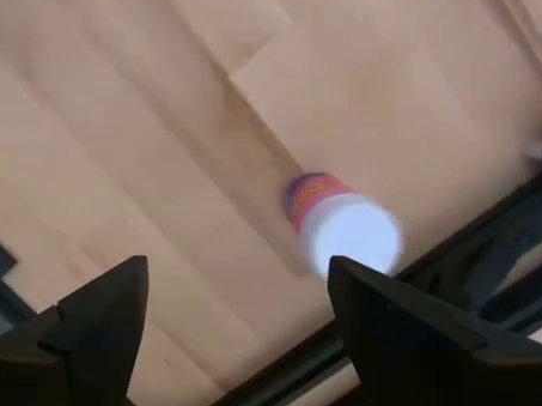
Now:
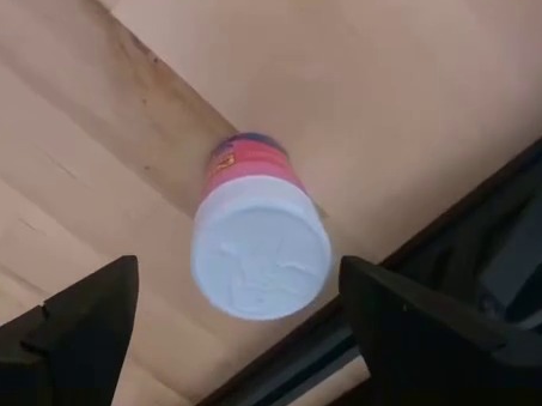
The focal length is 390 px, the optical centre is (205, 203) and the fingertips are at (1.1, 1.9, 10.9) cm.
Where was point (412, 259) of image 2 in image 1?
[411, 279]
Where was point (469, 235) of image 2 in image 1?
[453, 262]
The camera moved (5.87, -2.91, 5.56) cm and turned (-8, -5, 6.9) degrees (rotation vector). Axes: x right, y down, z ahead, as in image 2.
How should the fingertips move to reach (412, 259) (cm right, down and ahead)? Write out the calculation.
In image 1: (411, 279)
Lens distortion: small
Without the rotation = (411, 279) rotated by (8, 5, -6.9) degrees = (458, 198)
Parallax in y = 198 - 259 = -61 px
Pixels from centre = 198 - 203 = -5 px
Depth = (focal length × move down - pixels from centre × move ahead) / parallax = (390 × (-2.91) - (-5) × 5.56) / (-61) = (-1134.9 - (-27.8)) / (-61) = -1107.1 / (-61) = 18.1 cm
Right of the camera = (x - centre x) × depth / focal length = (412 - 205) × 18.1 / 390 = 9.6 cm
Down from the camera = (y - centre y) × depth / focal length = (259 - 203) × 18.1 / 390 = 2.6 cm
Offset = (right, down, depth) - fingertips = (9.6, 2.6, 18.1) - (1.1, 1.9, 10.9) = (8.5, 0.7, 7.2) cm
Between the fingers? no
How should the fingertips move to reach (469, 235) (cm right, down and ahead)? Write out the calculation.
In image 1: (453, 262)
Lens distortion: small
Without the rotation = (453, 262) rotated by (8, 5, -6.9) degrees = (504, 175)
Parallax in y = 175 - 235 = -60 px
Pixels from centre = 175 - 203 = -28 px
Depth = (focal length × move down - pixels from centre × move ahead) / parallax = (390 × (-2.91) - (-28) × 5.56) / (-60) = (-1134.9 - (-155.68)) / (-60) = -979.22 / (-60) = 16.3 cm
Right of the camera = (x - centre x) × depth / focal length = (469 - 205) × 16.3 / 390 = 11.0 cm
Down from the camera = (y - centre y) × depth / focal length = (235 - 203) × 16.3 / 390 = 1.3 cm
Offset = (right, down, depth) - fingertips = (11.0, 1.3, 16.3) - (1.1, 1.9, 10.9) = (9.9, -0.6, 5.4) cm
Between the fingers? no
